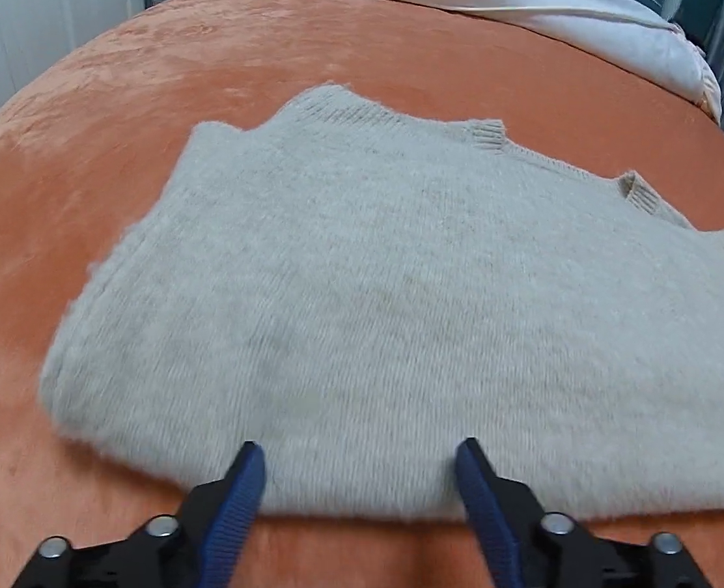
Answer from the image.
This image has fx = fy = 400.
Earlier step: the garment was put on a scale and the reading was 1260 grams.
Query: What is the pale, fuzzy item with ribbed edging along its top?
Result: A knitted sweater
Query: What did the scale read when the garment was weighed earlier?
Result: 1260 grams
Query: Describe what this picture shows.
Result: A pale, fuzzy knit sweater lies folded on an orange plush surface, with a gripper's two dark fingers in front of it.
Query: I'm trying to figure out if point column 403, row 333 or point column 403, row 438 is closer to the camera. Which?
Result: Point column 403, row 438
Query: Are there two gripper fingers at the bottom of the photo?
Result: Yes, two gripper fingers reach in from the bottom edge.
